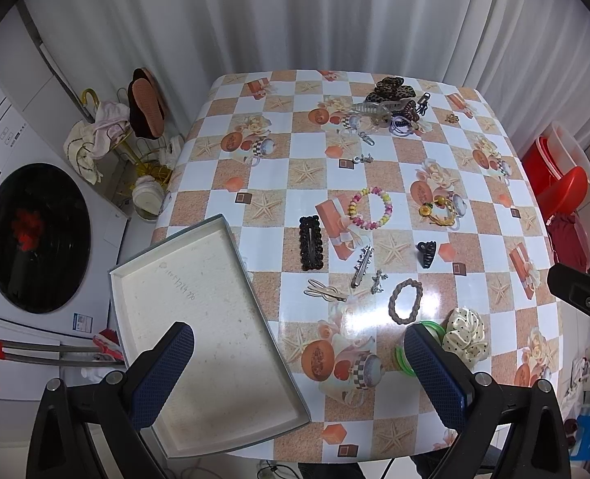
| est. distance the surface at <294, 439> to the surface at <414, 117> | 58.3 cm |
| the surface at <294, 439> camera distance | 24.3 cm |
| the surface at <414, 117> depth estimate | 42.4 cm |
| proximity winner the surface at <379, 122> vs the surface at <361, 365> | The surface at <361, 365> |
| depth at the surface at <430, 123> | 43.9 cm |
